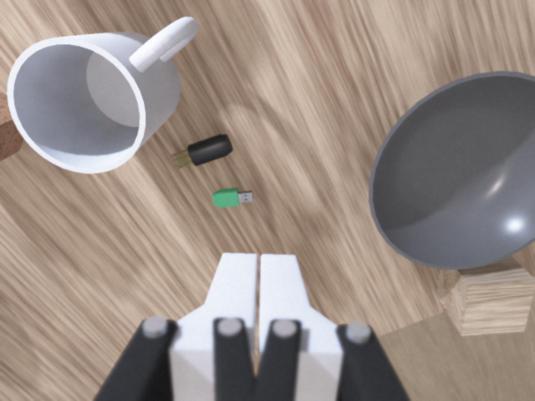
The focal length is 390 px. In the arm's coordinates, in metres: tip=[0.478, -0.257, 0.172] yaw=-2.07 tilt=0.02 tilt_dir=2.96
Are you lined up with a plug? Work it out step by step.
Plug: at (203, 151)
Going straight down, the gripper lands at: (262, 114)
Error right in the image ≈ -0.043 m
Error up in the image ≈ -0.027 m
Image right, in the arm's axes = (cos(yaw), sin(yaw)) = (cos(-2.07), sin(-2.07)) = (-0.479, -0.878)
Image up, in the arm's axes = (-sin(yaw), cos(yaw)) = (0.878, -0.479)
Move = error right × image right + error up × image up = -0.043 × (-0.479, -0.878) + (-0.027) × (0.878, -0.479) = (-0.003, 0.051) m
New position = tip + move = (0.478, -0.257) + (-0.003, 0.051) = (0.475, -0.206) m
Distance to move = √((-0.003)² + 0.051²) = 0.051 m
Lined up (within 0.02 m)? 0.051 ≥ 0.02, so no
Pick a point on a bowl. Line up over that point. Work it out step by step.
Bowl: at (460, 174)
Going straight down, the gripper lands at: (262, 114)
Error right in the image ≈ 0.164 m
Error up in the image ≈ -0.042 m
Image right, in the arm's axes = (cos(yaw), sin(yaw)) = (cos(-2.07), sin(-2.07)) = (-0.479, -0.878)
Image up, in the arm's axes = (-sin(yaw), cos(yaw)) = (0.878, -0.479)
Move = error right × image right + error up × image up = 0.164 × (-0.479, -0.878) + (-0.042) × (0.878, -0.479) = (-0.115, -0.124) m
New position = tip + move = (0.478, -0.257) + (-0.115, -0.124) = (0.363, -0.381) m
Distance to move = √((-0.115)² + (-0.124)²) = 0.169 m
Lined up before the move (within 0.02 m)? 0.169 ≥ 0.02, so no
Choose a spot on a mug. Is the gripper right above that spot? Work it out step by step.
Mug: at (95, 96)
Going straight down, the gripper lands at: (262, 114)
Error right in the image ≈ -0.125 m
Error up in the image ≈ 0.009 m
Image right, in the arm's axes = (cos(yaw), sin(yaw)) = (cos(-2.07), sin(-2.07)) = (-0.479, -0.878)
Image up, in the arm's axes = (-sin(yaw), cos(yaw)) = (0.878, -0.479)
Move = error right × image right + error up × image up = -0.125 × (-0.479, -0.878) + 0.009 × (0.878, -0.479) = (0.068, 0.105) m
New position = tip + move = (0.478, -0.257) + (0.068, 0.105) = (0.546, -0.152) m
Distance to move = √(0.068² + 0.105²) = 0.125 m
Lined up (within 0.02 m)? 0.125 ≥ 0.02, so no
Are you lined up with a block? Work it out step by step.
Block: at (487, 297)
Going straight down, the gripper lands at: (262, 114)
Error right in the image ≈ 0.187 m
Error up in the image ≈ -0.129 m
Image right, in the arm's axes = (cos(yaw), sin(yaw)) = (cos(-2.07), sin(-2.07)) = (-0.479, -0.878)
Image up, in the arm's axes = (-sin(yaw), cos(yaw)) = (0.878, -0.479)
Move = error right × image right + error up × image up = 0.187 × (-0.479, -0.878) + (-0.129) × (0.878, -0.479) = (-0.203, -0.102) m
New position = tip + move = (0.478, -0.257) + (-0.203, -0.102) = (0.275, -0.359) m
Distance to move = √((-0.203)² + (-0.102)²) = 0.227 m
Lined up (within 0.02 m)? 0.227 ≥ 0.02, so no
